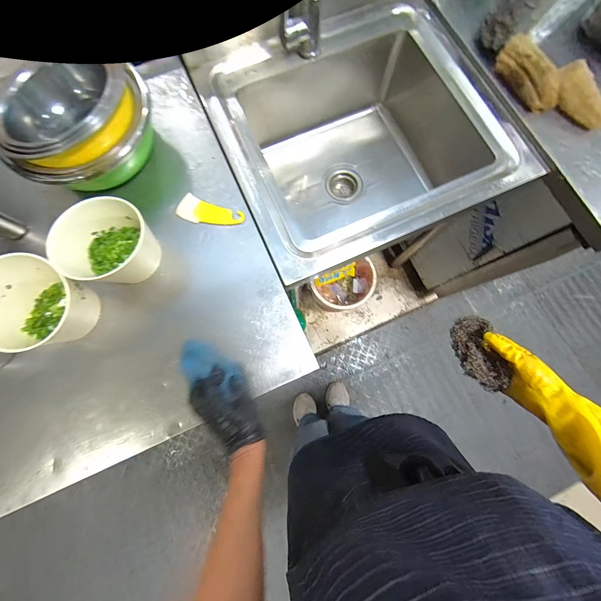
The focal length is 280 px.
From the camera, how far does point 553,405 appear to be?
0.41 m

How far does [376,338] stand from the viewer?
4.389ft

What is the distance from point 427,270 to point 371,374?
1.721 feet

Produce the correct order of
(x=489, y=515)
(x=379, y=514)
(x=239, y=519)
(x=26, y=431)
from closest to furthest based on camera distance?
(x=489, y=515), (x=379, y=514), (x=239, y=519), (x=26, y=431)

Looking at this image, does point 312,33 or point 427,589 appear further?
point 312,33

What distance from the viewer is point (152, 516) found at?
1.16 meters

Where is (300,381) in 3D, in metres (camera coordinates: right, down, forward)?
(-0.003, 0.356, 1.261)

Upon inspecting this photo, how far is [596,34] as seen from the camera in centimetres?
57.2

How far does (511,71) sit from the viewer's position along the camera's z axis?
56.1 cm

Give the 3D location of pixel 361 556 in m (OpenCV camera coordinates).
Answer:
(0.047, 0.201, 0.230)

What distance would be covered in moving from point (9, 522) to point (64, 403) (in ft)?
4.33

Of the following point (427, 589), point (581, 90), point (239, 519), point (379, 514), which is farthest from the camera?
point (581, 90)

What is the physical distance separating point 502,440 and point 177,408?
1.40 meters

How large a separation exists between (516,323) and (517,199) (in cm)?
97.2

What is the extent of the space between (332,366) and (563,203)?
37.77 inches

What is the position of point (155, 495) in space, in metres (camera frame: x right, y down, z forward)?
(-0.608, 0.804, 1.172)

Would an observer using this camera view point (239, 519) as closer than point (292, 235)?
Yes

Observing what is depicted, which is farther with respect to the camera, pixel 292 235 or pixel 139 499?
pixel 139 499

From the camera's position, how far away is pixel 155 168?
555 millimetres

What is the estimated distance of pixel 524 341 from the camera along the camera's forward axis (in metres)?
1.44

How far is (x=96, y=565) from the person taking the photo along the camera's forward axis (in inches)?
45.91

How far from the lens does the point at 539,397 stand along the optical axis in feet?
1.38

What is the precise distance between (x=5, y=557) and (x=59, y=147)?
5.621 ft
